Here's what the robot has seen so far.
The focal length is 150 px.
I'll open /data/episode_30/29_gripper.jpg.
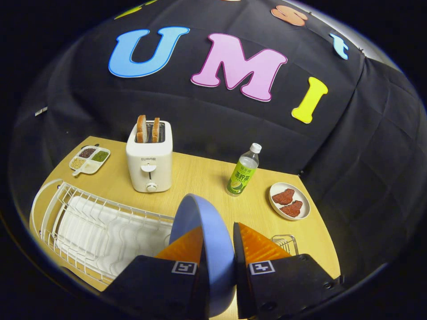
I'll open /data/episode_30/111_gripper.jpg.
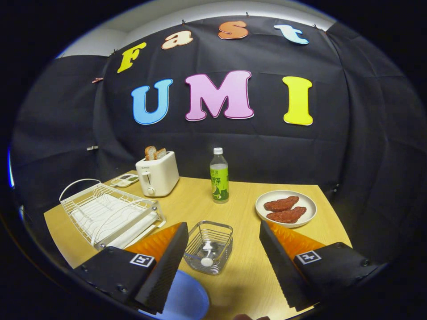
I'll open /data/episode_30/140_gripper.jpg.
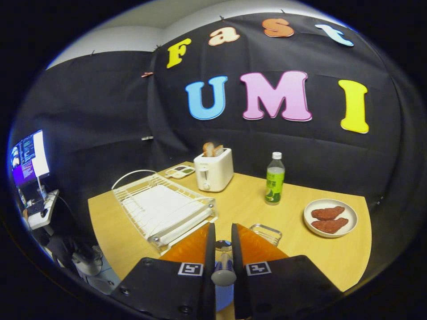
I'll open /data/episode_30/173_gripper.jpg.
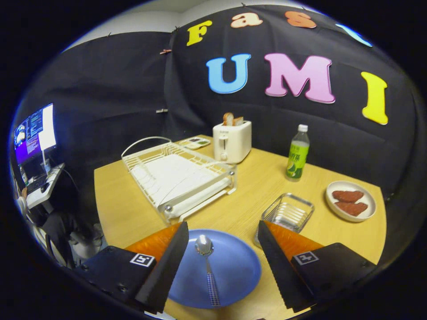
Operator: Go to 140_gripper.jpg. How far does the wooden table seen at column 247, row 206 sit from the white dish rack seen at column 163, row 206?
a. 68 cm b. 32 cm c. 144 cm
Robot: b
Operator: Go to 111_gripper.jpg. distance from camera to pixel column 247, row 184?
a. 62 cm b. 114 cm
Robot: a
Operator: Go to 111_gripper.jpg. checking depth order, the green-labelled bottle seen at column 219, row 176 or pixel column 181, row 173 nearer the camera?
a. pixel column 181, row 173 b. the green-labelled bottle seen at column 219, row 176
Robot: b
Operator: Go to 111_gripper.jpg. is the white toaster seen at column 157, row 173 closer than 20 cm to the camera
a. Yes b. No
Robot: b
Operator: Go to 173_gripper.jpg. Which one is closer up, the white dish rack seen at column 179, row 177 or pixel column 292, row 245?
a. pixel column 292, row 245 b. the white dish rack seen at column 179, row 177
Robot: a
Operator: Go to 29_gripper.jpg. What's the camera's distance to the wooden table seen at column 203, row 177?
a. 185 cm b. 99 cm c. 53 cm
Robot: c
